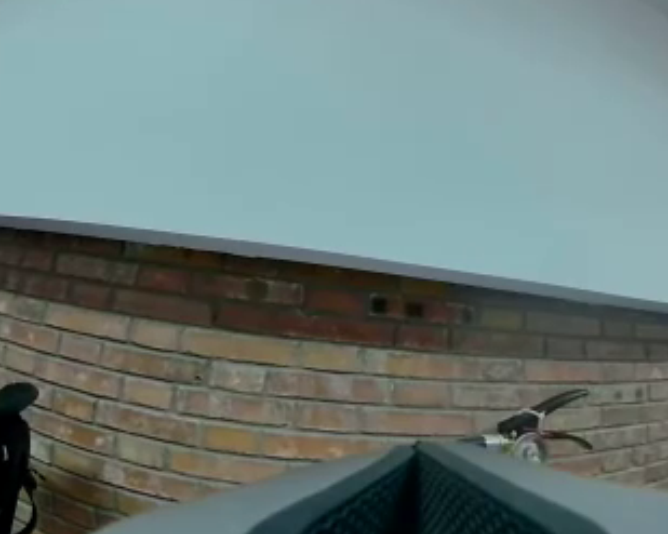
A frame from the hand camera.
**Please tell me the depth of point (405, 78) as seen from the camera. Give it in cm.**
approximately 65 cm

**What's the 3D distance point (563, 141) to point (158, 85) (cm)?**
approximately 91 cm

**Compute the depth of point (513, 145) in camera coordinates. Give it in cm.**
approximately 61 cm

